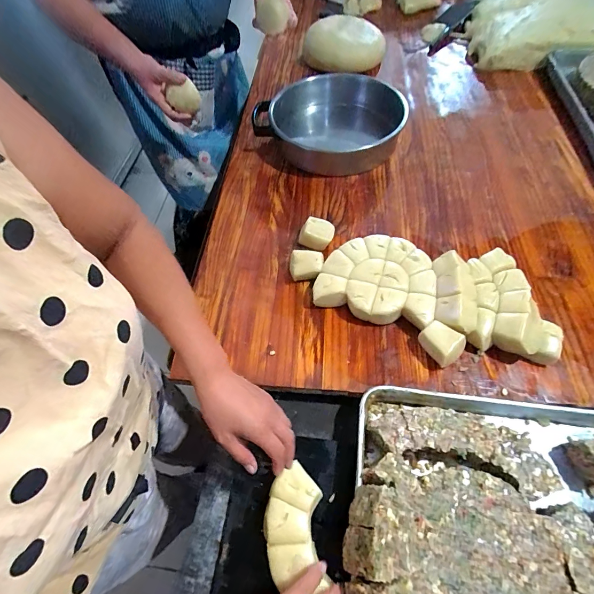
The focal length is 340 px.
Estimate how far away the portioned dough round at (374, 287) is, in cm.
62.5
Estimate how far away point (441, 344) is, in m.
0.520
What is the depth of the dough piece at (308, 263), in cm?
64.8
